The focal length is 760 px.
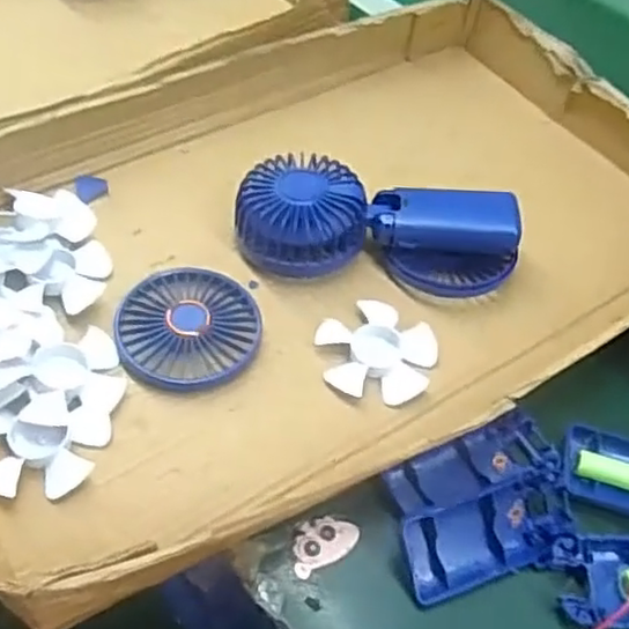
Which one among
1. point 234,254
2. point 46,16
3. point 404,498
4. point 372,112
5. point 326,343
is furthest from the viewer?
point 46,16

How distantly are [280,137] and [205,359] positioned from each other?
215mm

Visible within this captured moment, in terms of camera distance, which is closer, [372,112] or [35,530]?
[35,530]

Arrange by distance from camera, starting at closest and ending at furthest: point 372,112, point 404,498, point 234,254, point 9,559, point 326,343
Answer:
point 9,559, point 404,498, point 326,343, point 234,254, point 372,112

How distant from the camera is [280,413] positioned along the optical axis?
0.436 meters

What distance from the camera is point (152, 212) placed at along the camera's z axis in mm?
523

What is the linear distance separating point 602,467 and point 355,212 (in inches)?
8.23

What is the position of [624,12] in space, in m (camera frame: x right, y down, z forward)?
(0.302, -0.296, 0.769)

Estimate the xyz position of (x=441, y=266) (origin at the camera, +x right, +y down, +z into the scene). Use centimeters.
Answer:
(8.0, -3.1, 49.8)

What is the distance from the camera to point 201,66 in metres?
0.558

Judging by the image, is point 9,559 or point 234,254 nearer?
point 9,559

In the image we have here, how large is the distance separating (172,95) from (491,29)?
0.272m

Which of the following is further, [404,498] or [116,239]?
[116,239]

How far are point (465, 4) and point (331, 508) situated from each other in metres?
0.436

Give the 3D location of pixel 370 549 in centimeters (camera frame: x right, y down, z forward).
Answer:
(2.8, 12.2, 39.5)

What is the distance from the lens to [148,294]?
466 millimetres

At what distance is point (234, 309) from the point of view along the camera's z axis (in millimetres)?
467

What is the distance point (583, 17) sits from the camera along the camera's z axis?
765 millimetres

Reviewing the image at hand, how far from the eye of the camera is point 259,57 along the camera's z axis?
57.5 cm

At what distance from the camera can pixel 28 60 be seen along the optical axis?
2.156ft

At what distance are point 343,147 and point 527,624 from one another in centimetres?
35.7

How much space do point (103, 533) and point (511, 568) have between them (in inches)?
8.25

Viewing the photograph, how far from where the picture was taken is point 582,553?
394 mm
